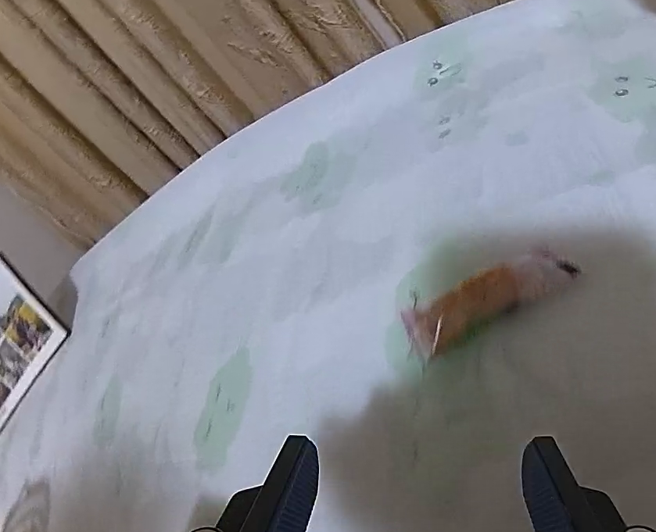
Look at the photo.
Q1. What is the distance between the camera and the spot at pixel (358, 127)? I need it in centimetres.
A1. 34.8 cm

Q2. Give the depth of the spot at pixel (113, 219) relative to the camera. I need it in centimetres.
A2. 119.3 cm

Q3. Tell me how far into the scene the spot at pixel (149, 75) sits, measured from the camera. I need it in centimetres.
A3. 82.7 cm

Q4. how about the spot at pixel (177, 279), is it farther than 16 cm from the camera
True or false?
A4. True

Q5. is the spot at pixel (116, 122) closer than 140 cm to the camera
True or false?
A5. True

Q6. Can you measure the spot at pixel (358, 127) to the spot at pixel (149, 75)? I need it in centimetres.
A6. 66.0 cm

